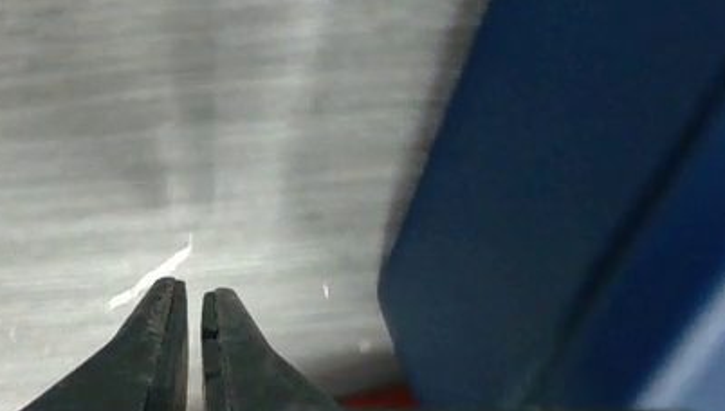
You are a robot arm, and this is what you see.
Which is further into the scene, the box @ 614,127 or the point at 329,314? point at 329,314
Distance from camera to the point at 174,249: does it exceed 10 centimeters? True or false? True
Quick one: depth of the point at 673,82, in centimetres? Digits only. 10.6
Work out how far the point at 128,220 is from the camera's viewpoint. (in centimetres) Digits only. 15.8
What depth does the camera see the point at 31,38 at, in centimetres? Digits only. 12.7
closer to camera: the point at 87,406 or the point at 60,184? point at 87,406
